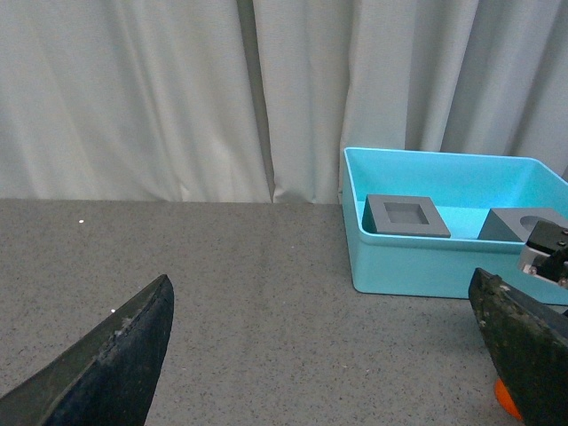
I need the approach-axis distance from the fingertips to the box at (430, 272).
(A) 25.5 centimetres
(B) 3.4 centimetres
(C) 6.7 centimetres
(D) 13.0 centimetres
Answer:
(A)
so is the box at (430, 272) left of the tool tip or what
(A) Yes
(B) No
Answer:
(B)
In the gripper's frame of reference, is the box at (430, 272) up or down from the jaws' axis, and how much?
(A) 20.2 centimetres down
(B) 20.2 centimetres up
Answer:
(A)
